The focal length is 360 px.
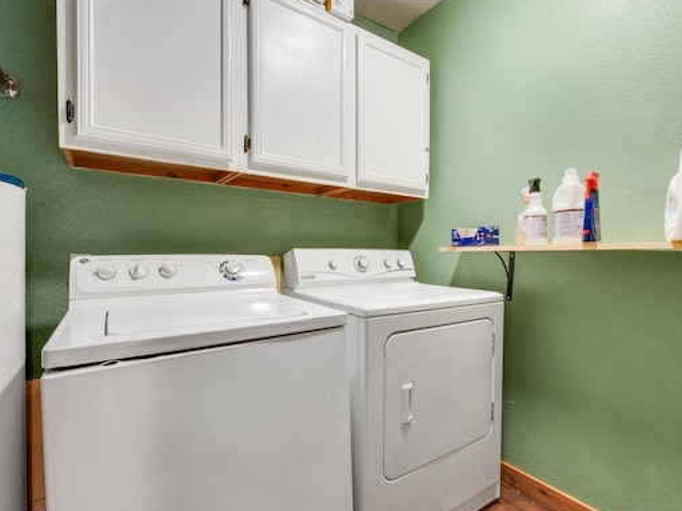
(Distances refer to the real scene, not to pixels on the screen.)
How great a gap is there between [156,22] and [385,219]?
1.55m

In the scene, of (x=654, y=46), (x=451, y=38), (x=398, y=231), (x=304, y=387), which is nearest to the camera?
(x=304, y=387)

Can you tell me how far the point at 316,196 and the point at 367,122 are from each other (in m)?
0.50

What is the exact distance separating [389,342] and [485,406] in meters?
0.64

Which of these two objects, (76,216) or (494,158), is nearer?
(76,216)

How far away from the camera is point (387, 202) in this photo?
7.65 ft

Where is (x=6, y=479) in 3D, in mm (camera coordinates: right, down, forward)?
(-1015, 680, 1087)

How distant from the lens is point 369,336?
1178 millimetres

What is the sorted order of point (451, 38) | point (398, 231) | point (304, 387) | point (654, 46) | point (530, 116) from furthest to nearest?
point (398, 231), point (451, 38), point (530, 116), point (654, 46), point (304, 387)

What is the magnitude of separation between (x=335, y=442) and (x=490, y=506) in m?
1.00

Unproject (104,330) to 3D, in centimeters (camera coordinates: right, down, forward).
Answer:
(-61, 19, 92)

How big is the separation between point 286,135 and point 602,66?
4.24ft

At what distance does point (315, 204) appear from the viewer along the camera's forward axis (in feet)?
6.69

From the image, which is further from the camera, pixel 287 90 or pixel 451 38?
pixel 451 38

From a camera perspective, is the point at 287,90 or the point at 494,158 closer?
the point at 287,90

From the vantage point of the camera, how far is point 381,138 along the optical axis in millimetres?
1837

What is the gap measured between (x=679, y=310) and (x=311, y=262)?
1.42 meters

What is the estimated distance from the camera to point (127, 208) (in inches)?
60.6

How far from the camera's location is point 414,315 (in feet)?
4.19

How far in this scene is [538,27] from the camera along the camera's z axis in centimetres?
162

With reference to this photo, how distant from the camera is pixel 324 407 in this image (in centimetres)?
108

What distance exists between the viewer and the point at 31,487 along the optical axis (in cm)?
133

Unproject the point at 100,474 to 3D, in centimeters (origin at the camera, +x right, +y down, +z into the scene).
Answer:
(-52, 48, 78)
